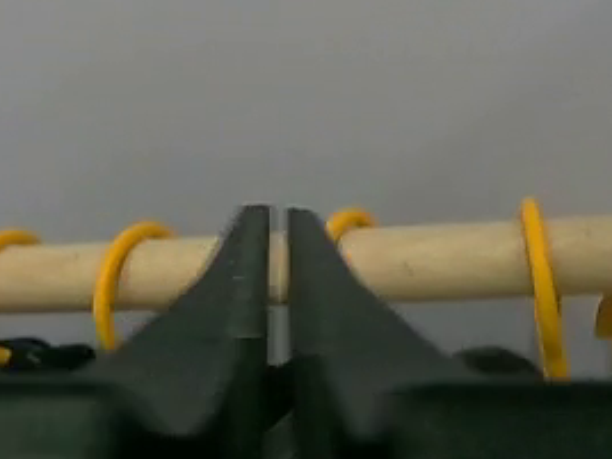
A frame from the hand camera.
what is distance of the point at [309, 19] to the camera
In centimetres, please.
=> 51.4cm.
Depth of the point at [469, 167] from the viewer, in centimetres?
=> 53.7cm.
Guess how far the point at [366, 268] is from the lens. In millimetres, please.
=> It's 333mm away.
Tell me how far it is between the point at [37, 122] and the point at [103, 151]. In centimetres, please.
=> 4.8cm
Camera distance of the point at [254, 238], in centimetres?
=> 12.9cm.
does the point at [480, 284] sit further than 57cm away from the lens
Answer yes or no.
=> no
